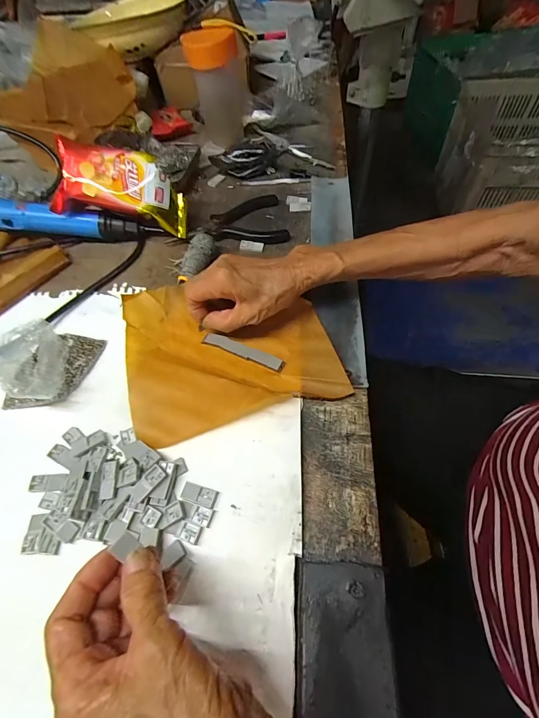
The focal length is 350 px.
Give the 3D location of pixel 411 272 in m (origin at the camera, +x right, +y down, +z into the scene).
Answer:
(0.135, -0.082, 0.332)

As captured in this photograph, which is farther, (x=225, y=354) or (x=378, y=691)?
(x=225, y=354)

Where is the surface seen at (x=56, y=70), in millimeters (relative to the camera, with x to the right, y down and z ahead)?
(-359, -488, 591)

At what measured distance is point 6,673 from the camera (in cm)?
22.2

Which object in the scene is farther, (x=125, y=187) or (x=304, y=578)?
(x=125, y=187)

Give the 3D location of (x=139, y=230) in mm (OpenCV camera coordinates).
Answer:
(-167, -165, 449)

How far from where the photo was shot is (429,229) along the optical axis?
315mm

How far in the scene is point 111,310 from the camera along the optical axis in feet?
1.30

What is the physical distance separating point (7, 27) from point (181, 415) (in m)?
0.74

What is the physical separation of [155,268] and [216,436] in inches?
9.51

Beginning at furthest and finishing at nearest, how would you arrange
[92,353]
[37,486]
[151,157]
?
1. [151,157]
2. [92,353]
3. [37,486]

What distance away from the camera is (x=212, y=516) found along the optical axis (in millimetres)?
265

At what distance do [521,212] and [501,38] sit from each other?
2337 millimetres

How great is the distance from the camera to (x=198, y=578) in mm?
248

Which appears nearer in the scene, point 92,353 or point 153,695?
point 153,695

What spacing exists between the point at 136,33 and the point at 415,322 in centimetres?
92.4

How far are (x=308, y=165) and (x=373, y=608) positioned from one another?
0.55 m

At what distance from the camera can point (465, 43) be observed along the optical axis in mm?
1712

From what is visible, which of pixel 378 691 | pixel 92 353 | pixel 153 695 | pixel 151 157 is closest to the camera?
pixel 153 695

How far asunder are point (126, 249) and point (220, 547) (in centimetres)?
37.2

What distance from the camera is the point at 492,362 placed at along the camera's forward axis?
992 millimetres

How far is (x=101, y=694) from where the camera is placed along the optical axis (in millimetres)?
150

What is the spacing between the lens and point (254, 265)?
1.031ft
